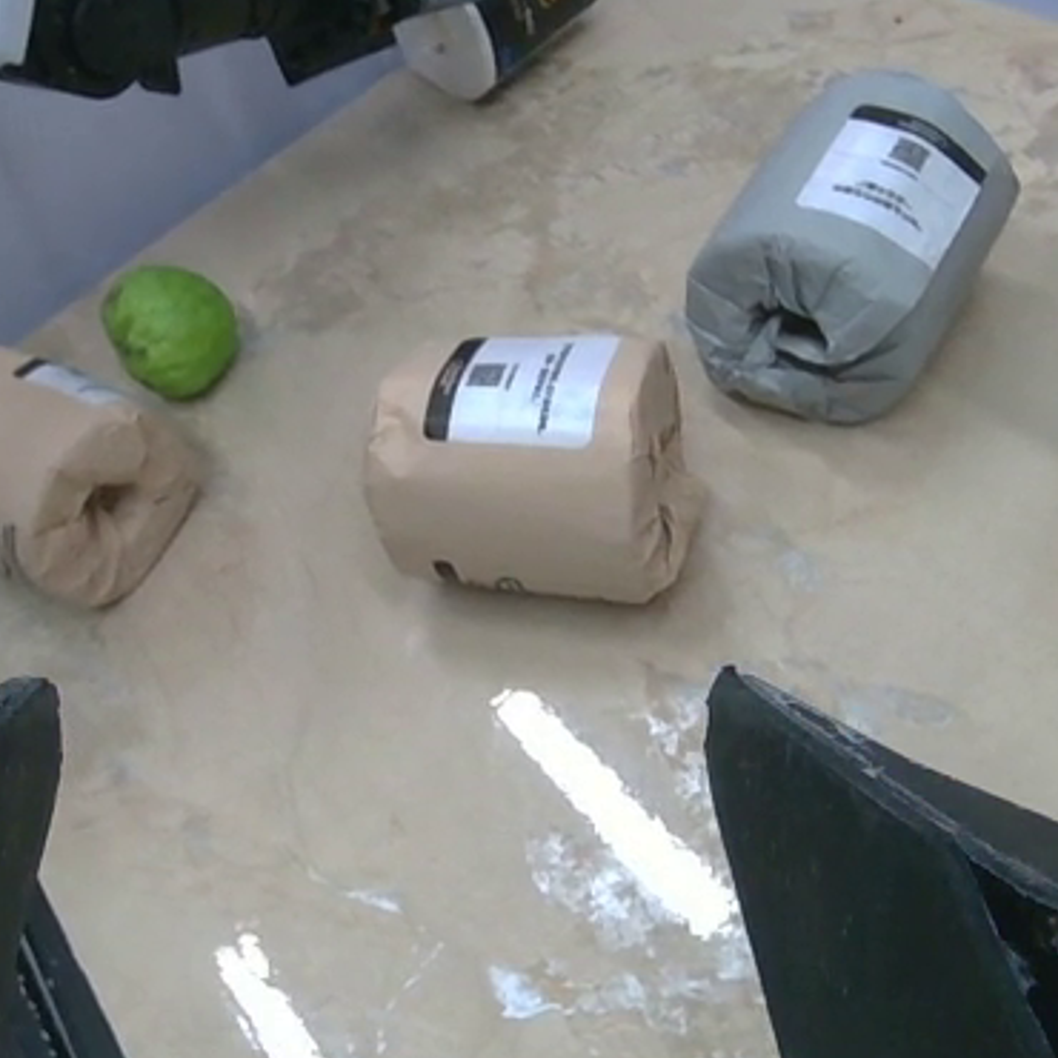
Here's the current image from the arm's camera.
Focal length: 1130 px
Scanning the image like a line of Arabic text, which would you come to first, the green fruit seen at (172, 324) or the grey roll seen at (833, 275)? The grey roll.
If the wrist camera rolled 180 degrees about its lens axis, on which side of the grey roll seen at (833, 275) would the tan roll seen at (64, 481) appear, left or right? Right.
